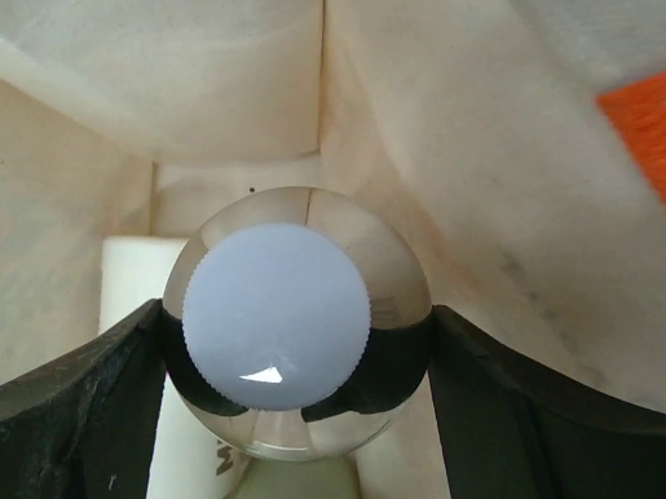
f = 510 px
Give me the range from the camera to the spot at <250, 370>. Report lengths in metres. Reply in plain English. The camera sees the spot at <250, 370> at a depth of 0.097 metres.
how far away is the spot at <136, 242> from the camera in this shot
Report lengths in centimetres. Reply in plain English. The spot at <136, 242> lies at roughly 22.6 centimetres from the camera.
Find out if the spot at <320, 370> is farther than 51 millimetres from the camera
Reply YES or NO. YES
